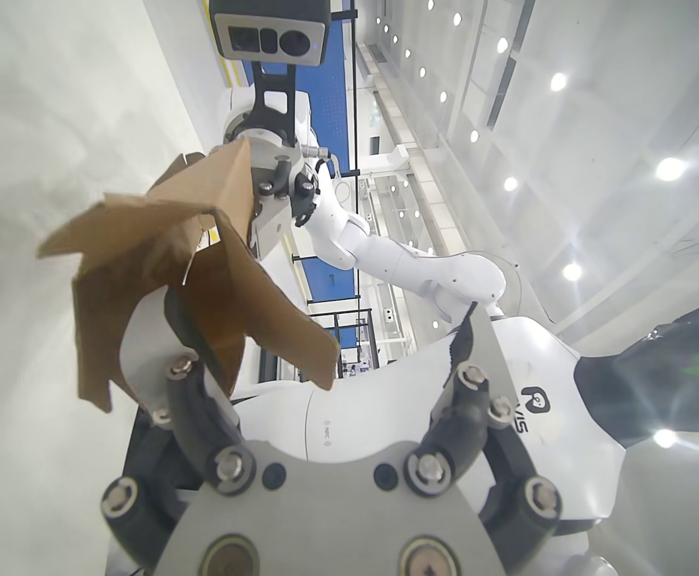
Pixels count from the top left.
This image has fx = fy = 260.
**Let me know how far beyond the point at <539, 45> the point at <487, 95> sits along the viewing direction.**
0.99 metres behind.

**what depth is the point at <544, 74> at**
Approximately 3.37 metres.

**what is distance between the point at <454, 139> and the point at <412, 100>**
That's roughly 1.65 metres.

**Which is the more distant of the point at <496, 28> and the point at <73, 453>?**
My answer is the point at <496, 28>.

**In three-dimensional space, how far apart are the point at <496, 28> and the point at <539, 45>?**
approx 0.93 metres

